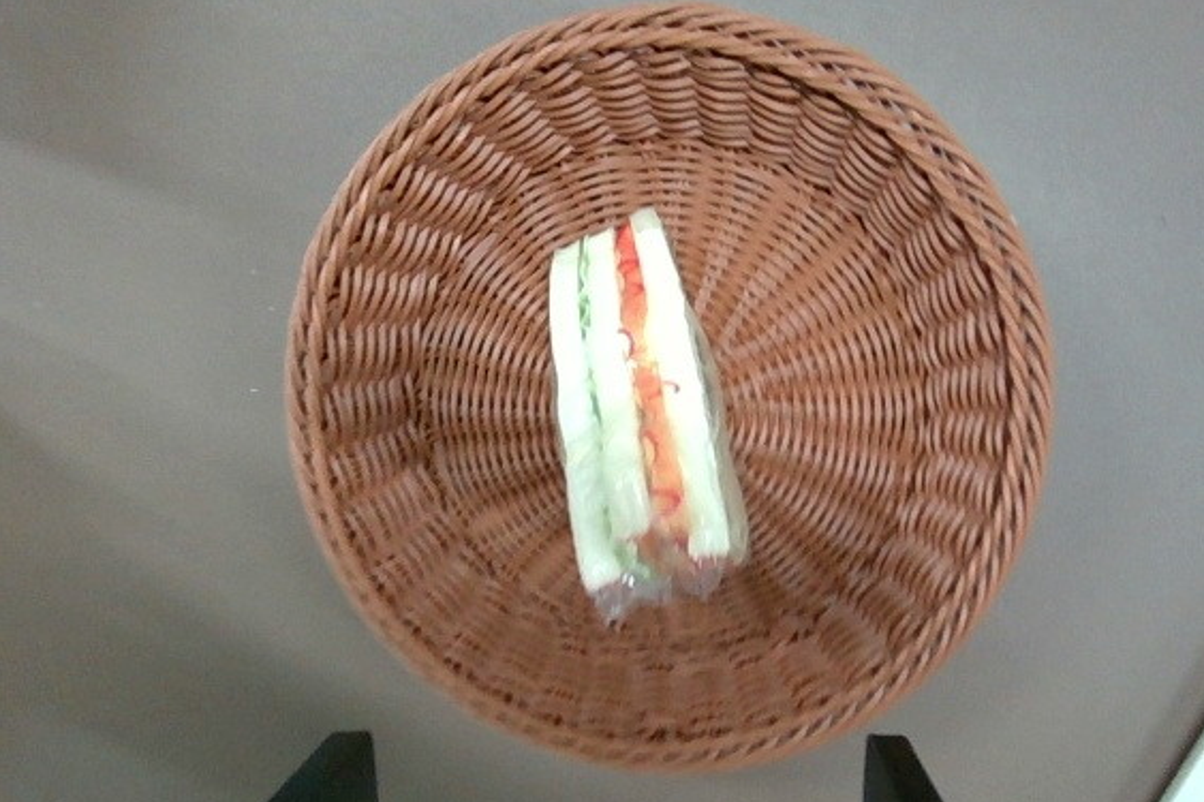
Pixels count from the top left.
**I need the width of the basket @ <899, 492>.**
The basket @ <899, 492> is roughly 29.0 centimeters across.

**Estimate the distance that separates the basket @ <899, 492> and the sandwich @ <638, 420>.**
The basket @ <899, 492> and the sandwich @ <638, 420> are 14.3 centimeters apart.

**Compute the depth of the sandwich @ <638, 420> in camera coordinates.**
Relative to the camera, the sandwich @ <638, 420> sits at a depth of 26.8 centimeters.

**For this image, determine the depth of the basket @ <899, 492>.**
Measured from the camera, the basket @ <899, 492> is 35.9 centimeters away.

